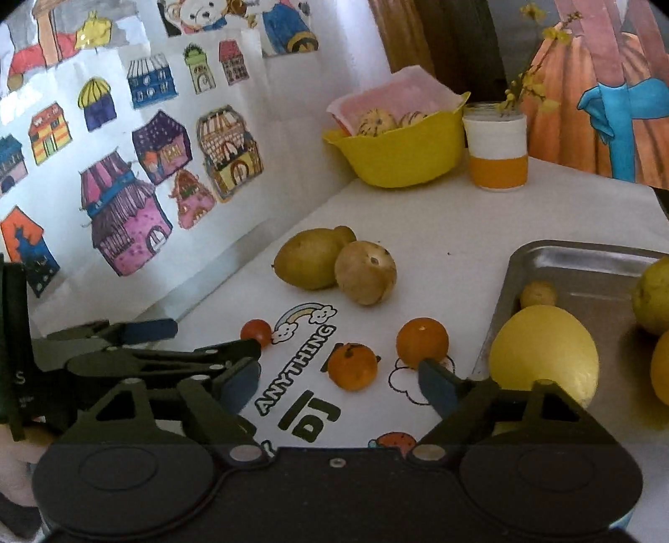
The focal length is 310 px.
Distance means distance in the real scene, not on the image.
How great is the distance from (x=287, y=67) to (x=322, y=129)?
11.5 cm

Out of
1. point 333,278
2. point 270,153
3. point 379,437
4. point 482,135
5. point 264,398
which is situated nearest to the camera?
point 379,437

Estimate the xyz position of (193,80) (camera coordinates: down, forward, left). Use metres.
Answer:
(-0.225, 0.258, 0.157)

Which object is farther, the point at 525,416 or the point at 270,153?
the point at 270,153

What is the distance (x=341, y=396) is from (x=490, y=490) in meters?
0.15

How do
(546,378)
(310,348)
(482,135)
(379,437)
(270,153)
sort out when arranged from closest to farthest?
(546,378) < (379,437) < (310,348) < (482,135) < (270,153)

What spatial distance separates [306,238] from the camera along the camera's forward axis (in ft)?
0.86

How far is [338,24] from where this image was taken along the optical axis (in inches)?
16.22

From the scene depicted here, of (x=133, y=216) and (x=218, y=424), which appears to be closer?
(x=218, y=424)

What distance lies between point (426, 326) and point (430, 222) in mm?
184

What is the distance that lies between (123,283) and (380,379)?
24.7 cm

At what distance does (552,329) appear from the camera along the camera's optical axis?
119 mm

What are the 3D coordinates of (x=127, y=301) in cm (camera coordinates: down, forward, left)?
(1.3, 25.4, 20.4)

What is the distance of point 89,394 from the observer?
107 mm

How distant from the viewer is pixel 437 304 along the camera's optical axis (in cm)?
23.1

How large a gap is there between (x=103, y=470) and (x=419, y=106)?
461mm

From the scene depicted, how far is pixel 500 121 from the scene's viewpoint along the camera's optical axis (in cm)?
28.5

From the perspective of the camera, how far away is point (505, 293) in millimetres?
202

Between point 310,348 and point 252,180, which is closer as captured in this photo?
point 310,348

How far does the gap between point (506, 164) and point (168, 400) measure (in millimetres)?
393

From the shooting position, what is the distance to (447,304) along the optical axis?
22.8 cm

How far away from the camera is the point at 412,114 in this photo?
1.098 ft

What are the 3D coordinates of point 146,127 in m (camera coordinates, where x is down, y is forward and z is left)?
(-0.153, 0.227, 0.182)
